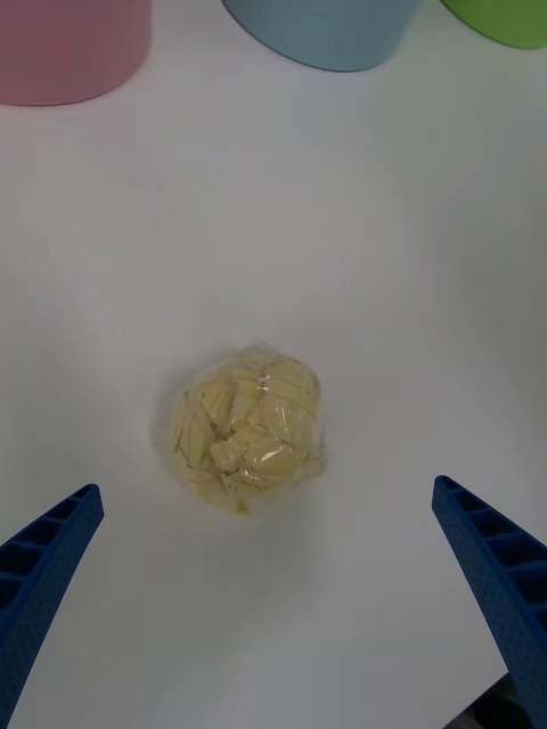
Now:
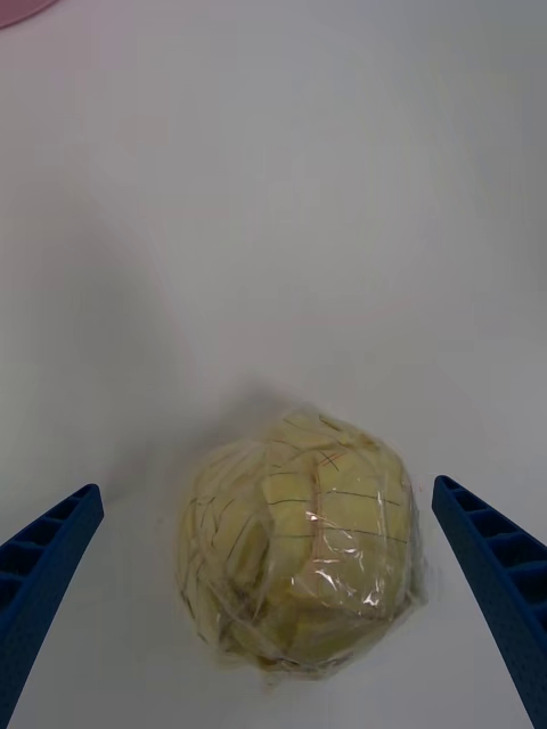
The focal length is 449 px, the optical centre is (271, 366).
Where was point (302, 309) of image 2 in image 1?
[263, 303]
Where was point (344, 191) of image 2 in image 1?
[296, 232]
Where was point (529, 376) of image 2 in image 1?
[413, 362]
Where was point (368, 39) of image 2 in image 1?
[319, 139]
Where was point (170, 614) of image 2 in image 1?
[156, 492]
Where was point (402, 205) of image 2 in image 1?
[335, 245]
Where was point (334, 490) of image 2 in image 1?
[274, 378]
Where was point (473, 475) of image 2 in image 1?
[371, 422]
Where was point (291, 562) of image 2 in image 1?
[247, 408]
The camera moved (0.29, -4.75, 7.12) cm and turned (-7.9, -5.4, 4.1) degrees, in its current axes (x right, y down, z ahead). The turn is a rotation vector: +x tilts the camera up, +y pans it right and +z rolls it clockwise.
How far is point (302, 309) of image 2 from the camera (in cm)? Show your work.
Match in image 1: (263, 303)
Lens distortion: small
Corrected for the turn = (263, 303) rotated by (7.9, 5.4, -4.1) degrees = (299, 237)
Disparity in y = 237 - 309 = -72 px
Pixels from centre = 237 - 366 = -129 px
Depth = (focal length * move down - pixels from centre * move ahead) / disparity = (449 * (-4.75) - (-129) * 7.12) / (-72) = (-2132.75 - (-918.48)) / (-72) = -1214.27 / (-72) = 16.9 cm
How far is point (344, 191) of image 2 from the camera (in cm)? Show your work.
Match in image 1: (296, 232)
Lens distortion: small
Corrected for the turn = (296, 232) rotated by (7.9, 5.4, -4.1) degrees = (329, 156)
Disparity in y = 156 - 191 = -35 px
Pixels from centre = 156 - 366 = -210 px
Depth = (focal length * move down - pixels from centre * move ahead) / disparity = (449 * (-4.75) - (-210) * 7.12) / (-35) = (-2132.75 - (-1495.2)) / (-35) = -637.55 / (-35) = 18.2 cm
